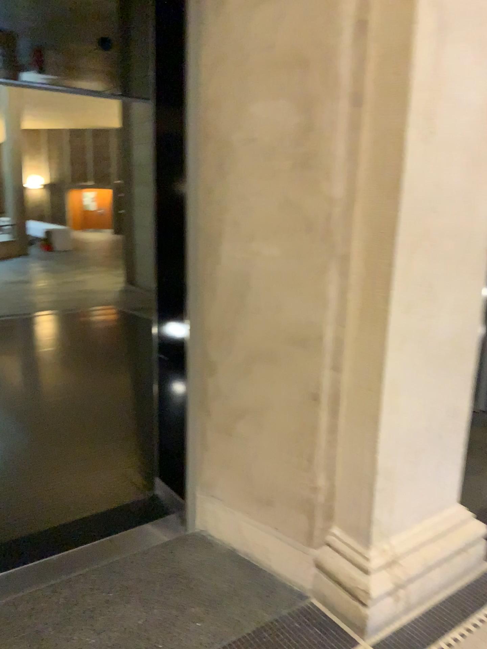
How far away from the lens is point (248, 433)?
2.15 metres

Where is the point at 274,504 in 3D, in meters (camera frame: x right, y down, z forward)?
(0.12, 0.73, 2.12)

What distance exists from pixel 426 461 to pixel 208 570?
0.96 metres

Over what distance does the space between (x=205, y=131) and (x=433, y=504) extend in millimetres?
1690

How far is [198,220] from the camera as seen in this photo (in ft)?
6.93

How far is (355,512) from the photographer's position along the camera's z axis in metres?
1.98

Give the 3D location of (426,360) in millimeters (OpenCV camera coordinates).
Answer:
(620, 144, 1832)

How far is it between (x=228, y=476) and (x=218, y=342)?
1.88ft

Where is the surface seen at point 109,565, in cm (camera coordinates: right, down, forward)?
(-54, 100, 219)

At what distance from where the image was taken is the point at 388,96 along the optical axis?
1642 millimetres

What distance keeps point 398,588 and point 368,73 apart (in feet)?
5.70

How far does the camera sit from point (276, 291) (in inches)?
76.9

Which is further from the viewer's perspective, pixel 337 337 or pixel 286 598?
pixel 286 598

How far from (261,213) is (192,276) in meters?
0.41

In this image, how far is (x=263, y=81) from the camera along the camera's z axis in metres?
1.85

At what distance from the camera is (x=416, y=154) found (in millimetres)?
1725

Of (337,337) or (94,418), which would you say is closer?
(337,337)

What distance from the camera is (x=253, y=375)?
2.09 m

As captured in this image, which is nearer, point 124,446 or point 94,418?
point 124,446

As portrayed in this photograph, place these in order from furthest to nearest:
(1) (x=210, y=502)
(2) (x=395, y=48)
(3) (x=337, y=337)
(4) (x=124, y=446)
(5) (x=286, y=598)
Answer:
(4) (x=124, y=446) > (1) (x=210, y=502) > (5) (x=286, y=598) > (3) (x=337, y=337) > (2) (x=395, y=48)

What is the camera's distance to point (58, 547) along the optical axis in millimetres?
2283

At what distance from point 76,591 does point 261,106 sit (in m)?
1.90

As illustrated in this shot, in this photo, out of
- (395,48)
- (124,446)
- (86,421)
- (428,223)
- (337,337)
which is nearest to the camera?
(395,48)
